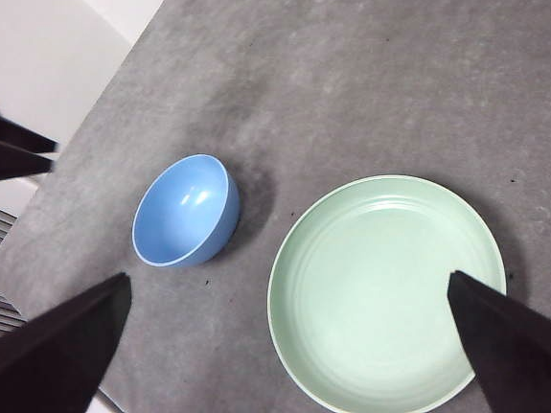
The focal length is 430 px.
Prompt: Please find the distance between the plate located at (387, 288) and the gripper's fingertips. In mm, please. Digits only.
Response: 264

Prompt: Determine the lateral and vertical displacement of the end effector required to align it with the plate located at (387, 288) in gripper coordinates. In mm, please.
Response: 83 to the right, 145 down

